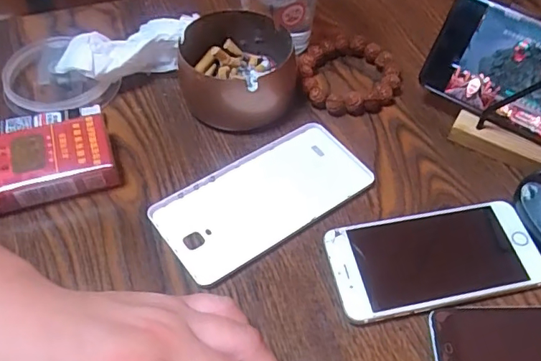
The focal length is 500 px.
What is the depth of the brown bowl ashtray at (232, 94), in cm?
38.1
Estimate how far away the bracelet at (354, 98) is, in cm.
40.8
